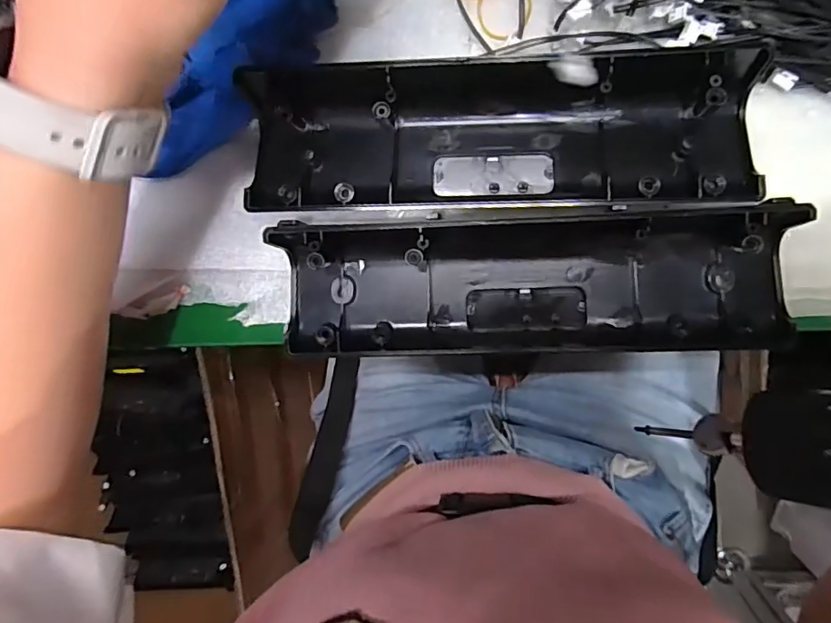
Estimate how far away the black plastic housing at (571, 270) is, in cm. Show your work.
Edge pixels: (267, 228), (814, 218)
Physical size ≈ 27.5 cm
Apparent size = sqrt((814 - 267)^2 + (228 - 218)^2) = 547 px
Focal length ≈ 530 px
Depth = focal length * physical size / apparent size = 530 * 27.5 / 547 = 26.6 cm
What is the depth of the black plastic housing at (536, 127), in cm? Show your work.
Edge pixels: (258, 134), (744, 120)
Physical size ≈ 24.3 cm
Apparent size = sqrt((744 - 258)^2 + (134 - 120)^2) = 486 px
Depth = focal length * physical size / apparent size = 530 * 24.3 / 486 = 26.5 cm
